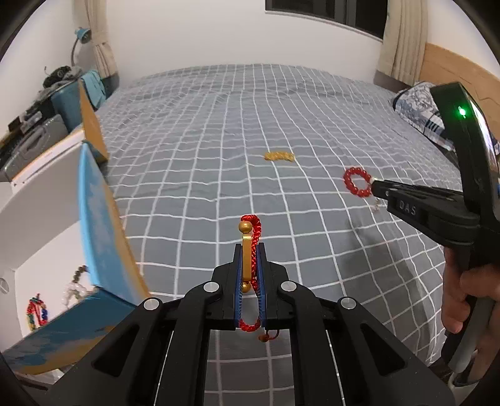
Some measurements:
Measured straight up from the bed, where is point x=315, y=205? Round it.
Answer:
Relative to the bed, the height of point x=315, y=205 is 0 centimetres.
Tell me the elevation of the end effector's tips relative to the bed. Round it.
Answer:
To bring its tips level with the bed, the hand must descend 9 centimetres.
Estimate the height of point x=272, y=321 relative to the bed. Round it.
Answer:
Relative to the bed, the height of point x=272, y=321 is 13 centimetres.
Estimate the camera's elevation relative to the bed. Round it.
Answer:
The camera is 20 centimetres above the bed.
